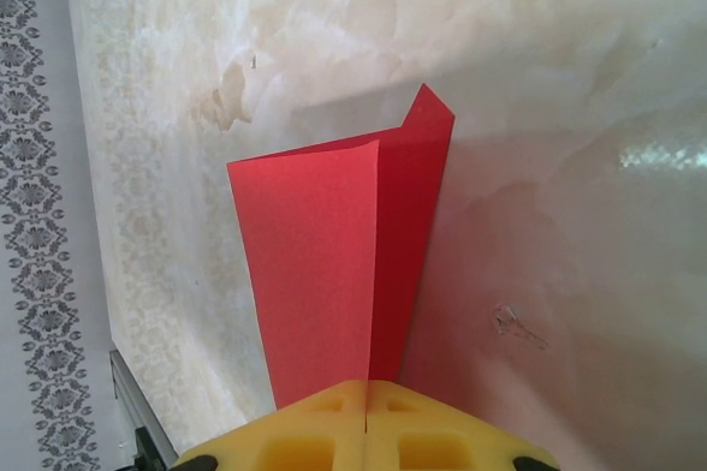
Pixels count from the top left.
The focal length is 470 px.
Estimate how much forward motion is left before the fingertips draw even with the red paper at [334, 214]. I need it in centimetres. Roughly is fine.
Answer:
About 4 cm.
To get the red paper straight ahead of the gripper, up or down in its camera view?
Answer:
Move up in the image.
